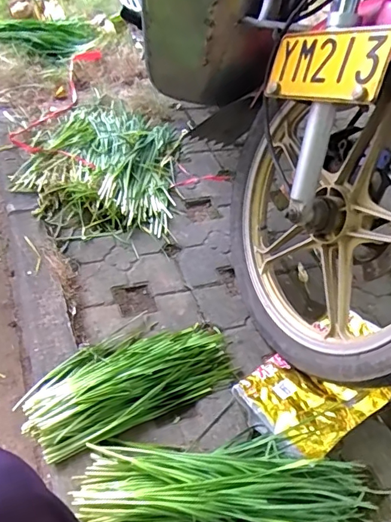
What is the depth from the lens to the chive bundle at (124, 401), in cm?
85.2
